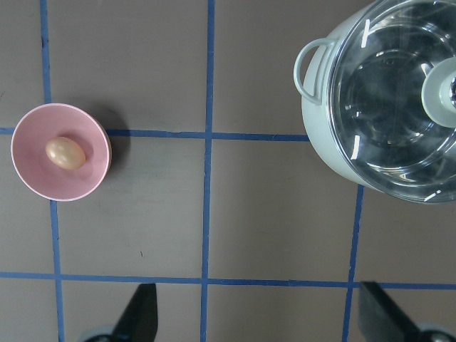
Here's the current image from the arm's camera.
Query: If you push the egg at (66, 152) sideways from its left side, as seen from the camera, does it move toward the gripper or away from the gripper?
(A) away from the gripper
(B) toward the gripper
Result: B
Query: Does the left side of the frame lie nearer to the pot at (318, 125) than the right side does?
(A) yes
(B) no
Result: B
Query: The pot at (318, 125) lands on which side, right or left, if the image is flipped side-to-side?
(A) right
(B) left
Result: B
